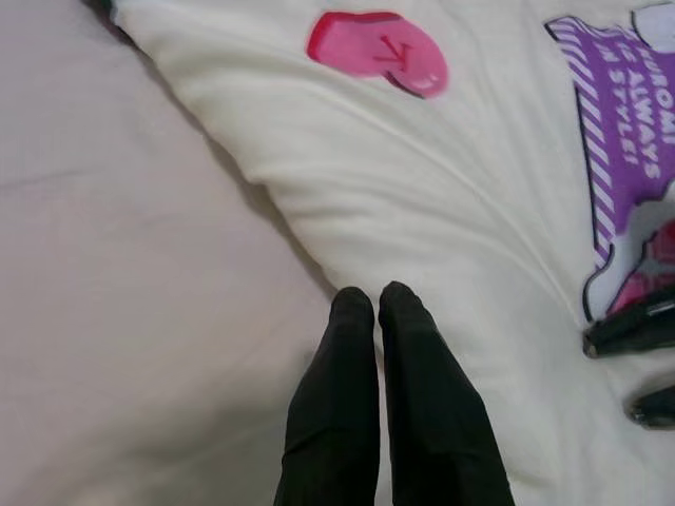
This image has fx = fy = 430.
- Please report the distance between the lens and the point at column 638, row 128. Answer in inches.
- 9.4 in
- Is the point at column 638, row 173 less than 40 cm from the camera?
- yes
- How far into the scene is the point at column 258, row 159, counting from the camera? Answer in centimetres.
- 21.3 cm
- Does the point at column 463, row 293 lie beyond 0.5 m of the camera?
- no
